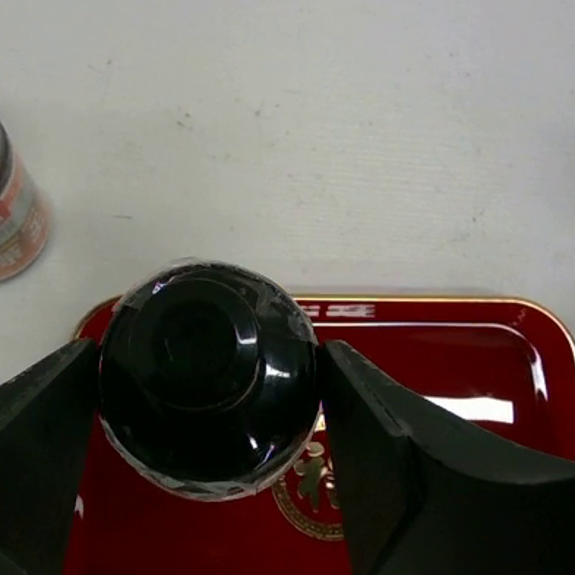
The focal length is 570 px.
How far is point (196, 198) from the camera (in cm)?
30.8
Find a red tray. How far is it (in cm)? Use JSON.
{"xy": [157, 561], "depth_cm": 24.9}
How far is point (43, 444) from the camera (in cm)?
10.8
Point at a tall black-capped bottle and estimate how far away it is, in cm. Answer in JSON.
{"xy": [209, 400], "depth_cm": 12.9}
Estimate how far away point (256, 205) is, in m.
0.31
